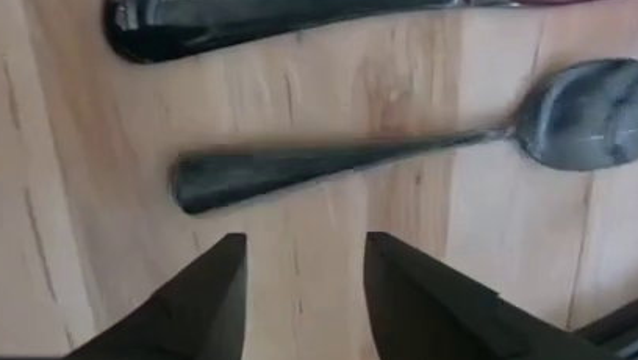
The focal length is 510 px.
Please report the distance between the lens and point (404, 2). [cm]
about 16.0 cm
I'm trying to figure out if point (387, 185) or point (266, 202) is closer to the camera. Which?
point (266, 202)
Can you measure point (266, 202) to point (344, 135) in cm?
about 3.4 cm
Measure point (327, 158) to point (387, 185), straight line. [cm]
about 3.1 cm
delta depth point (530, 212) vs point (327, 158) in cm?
about 7.1 cm
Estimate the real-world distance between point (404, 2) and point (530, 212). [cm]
about 12.2 cm
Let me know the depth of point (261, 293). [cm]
about 17.4 cm
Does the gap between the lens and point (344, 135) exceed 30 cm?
no
